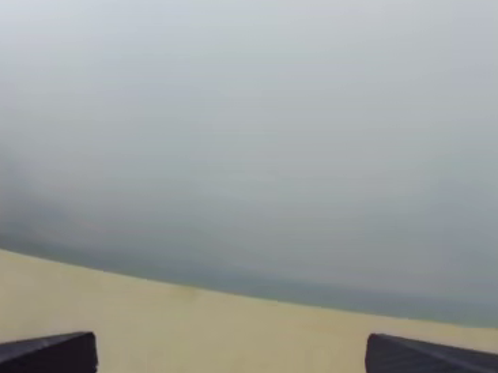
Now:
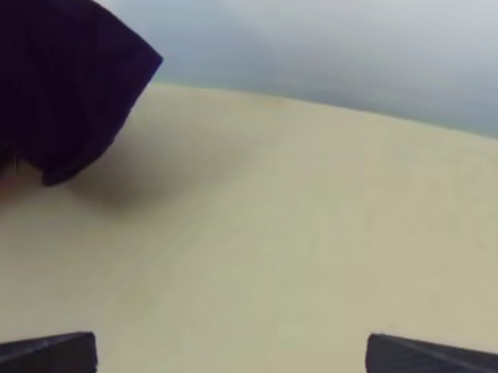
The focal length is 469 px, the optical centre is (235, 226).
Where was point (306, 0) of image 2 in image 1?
[228, 189]
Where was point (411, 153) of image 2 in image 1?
[322, 342]
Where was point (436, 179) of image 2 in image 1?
[343, 367]
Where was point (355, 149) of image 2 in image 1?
[270, 341]
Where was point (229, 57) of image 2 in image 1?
[161, 238]
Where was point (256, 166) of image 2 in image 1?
[180, 362]
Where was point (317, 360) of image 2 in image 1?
out of view
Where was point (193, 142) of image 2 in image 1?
[125, 335]
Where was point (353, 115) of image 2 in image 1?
[270, 305]
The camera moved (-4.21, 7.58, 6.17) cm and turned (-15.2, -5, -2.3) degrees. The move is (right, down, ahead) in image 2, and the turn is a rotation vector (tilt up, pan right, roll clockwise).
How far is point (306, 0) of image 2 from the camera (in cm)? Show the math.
Same point in image 1: (228, 189)
Lens distortion: too large to triangulate
Estimated depth ~ 56.5 cm
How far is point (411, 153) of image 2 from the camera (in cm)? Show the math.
Same point in image 1: (322, 342)
Lens distortion: too large to triangulate
Estimated depth ~ 46.2 cm
